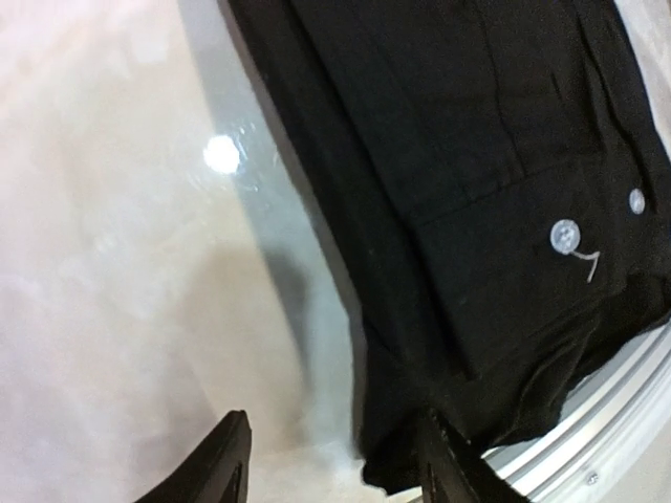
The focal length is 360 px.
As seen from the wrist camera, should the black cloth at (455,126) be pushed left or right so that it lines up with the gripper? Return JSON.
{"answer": "left"}
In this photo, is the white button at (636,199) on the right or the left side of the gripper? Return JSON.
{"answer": "right"}
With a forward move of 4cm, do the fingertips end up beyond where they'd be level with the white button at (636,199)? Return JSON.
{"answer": false}
